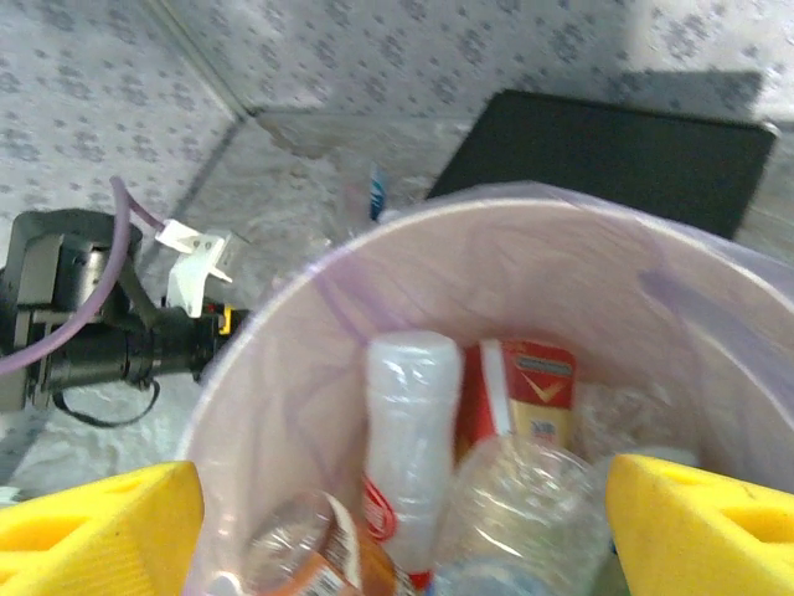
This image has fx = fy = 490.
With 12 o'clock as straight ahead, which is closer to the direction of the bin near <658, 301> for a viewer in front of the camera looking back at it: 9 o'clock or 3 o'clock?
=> 9 o'clock
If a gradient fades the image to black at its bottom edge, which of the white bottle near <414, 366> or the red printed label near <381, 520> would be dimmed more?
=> the red printed label
